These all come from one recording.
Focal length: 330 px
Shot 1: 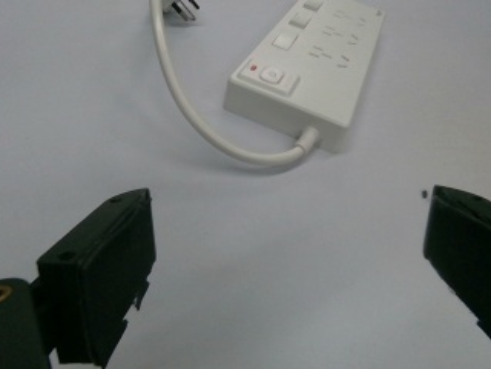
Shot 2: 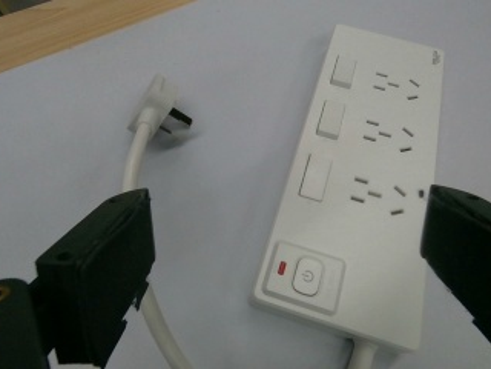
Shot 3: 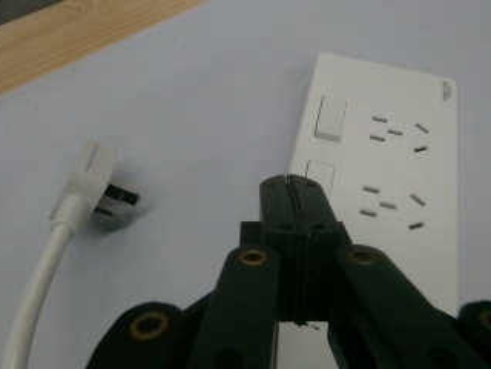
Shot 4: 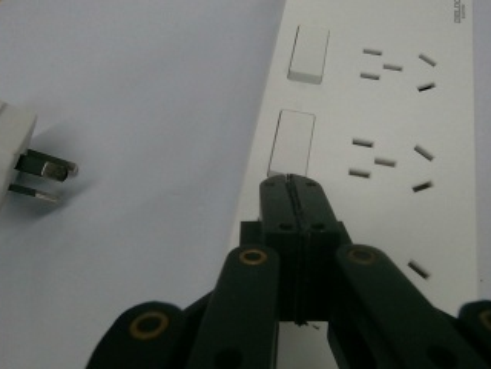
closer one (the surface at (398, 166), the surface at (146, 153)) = surface at (398, 166)
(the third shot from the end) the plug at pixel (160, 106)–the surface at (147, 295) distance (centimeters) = 12
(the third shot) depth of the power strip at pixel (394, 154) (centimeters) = 17
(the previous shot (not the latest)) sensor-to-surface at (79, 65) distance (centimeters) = 23
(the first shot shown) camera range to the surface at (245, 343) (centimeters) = 14
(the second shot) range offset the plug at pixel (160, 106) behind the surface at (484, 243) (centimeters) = 13
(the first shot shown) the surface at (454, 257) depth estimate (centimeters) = 8
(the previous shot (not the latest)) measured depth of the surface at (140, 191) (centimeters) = 19
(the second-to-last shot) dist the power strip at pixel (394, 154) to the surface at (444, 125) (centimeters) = 4
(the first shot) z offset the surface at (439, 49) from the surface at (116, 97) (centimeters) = 14
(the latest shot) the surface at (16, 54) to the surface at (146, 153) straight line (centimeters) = 10
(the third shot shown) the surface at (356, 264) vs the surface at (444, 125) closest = surface at (356, 264)
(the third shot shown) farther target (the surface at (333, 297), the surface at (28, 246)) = surface at (28, 246)
